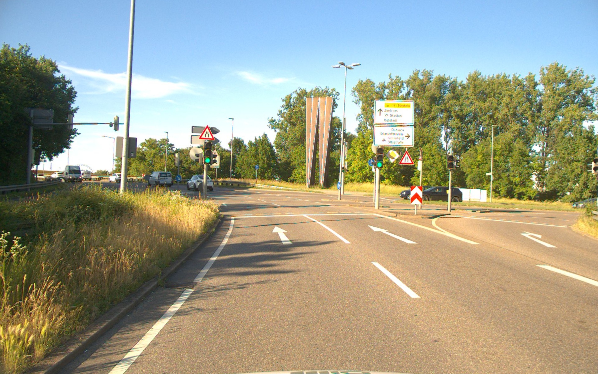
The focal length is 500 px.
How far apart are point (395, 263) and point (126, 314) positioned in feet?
18.0

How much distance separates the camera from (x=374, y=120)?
27.8 meters

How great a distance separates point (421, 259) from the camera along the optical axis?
33.8ft

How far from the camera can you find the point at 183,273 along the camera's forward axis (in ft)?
28.0

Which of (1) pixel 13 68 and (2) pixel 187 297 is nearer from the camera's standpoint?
(2) pixel 187 297

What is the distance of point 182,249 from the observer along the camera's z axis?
416 inches

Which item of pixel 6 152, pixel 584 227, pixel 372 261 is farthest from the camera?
pixel 6 152

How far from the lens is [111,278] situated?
22.1 ft

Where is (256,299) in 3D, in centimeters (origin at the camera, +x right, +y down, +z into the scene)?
(-63, 147, 673)

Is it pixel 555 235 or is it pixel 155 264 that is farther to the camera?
pixel 555 235

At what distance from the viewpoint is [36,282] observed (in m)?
5.46

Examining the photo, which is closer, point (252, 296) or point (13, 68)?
point (252, 296)

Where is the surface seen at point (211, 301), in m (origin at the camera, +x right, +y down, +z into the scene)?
(-1.21, 1.46, 6.56)

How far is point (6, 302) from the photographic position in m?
4.39

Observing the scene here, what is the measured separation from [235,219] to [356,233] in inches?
276

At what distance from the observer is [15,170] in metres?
48.3

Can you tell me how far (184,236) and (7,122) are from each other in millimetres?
31062

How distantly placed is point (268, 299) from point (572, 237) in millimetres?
13464

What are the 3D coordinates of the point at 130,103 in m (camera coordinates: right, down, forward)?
(-5.21, -2.31, 15.13)

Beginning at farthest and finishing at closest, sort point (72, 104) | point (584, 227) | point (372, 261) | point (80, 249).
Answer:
point (72, 104) → point (584, 227) → point (372, 261) → point (80, 249)

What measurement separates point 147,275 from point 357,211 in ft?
60.0

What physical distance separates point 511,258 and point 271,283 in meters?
5.60

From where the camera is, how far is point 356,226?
1758cm
